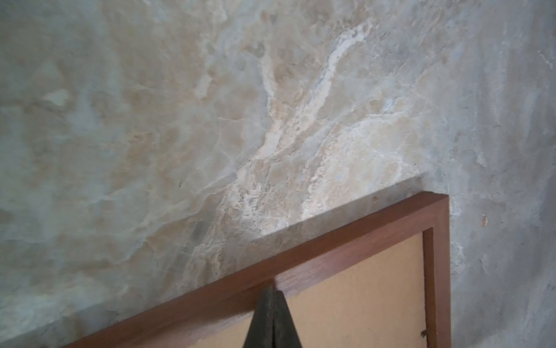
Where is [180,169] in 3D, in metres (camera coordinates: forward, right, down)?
(0.088, -0.040, -0.005)

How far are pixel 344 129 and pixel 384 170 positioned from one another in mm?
39

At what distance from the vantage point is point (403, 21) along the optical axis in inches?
4.29

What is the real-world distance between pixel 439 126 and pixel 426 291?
11.1 centimetres

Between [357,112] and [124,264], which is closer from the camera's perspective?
[124,264]

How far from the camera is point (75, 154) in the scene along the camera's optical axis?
0.076 m

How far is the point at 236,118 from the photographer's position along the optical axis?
0.298 ft

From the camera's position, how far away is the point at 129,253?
0.087m

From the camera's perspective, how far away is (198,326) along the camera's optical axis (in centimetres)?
8.9

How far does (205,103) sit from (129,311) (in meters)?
0.097

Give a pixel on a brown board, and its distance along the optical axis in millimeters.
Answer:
(346,301), 120 millimeters

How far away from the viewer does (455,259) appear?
0.159 meters

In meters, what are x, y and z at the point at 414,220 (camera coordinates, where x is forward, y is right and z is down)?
(0.118, 0.088, 0.022)

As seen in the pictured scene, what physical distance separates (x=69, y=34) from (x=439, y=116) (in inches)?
7.61

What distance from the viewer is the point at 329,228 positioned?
0.381 feet

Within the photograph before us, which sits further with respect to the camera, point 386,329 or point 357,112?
point 386,329

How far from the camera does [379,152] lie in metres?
0.118

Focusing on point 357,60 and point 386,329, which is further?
point 386,329
